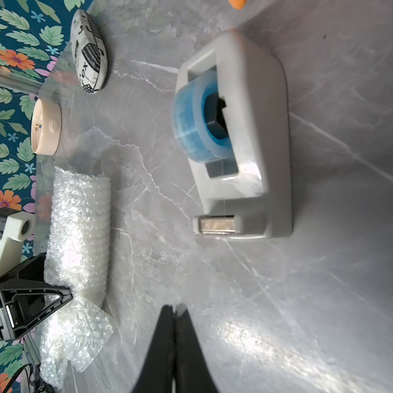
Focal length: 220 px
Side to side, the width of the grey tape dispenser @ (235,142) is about 2.8 inches.
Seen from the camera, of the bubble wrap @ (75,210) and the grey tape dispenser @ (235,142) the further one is the bubble wrap.
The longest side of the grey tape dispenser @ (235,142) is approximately 4.2 inches.
